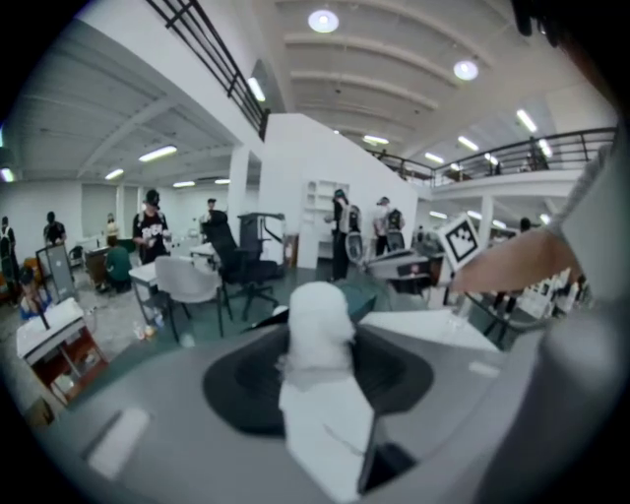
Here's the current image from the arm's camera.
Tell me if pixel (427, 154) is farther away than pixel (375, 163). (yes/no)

yes

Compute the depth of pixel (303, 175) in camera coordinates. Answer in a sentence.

The camera sees pixel (303, 175) at a depth of 10.1 feet.

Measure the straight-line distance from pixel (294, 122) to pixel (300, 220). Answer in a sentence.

Between pixel (294, 122) and pixel (300, 220), the distance is 7.9 feet.

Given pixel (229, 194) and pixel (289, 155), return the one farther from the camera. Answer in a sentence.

Between pixel (289, 155) and pixel (229, 194), the one that lies farther from the camera is pixel (289, 155).

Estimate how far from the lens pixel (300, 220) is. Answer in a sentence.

The depth of pixel (300, 220) is 10.7 feet.

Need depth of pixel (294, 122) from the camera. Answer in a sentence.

Measured from the camera, pixel (294, 122) is 9.2 feet away.

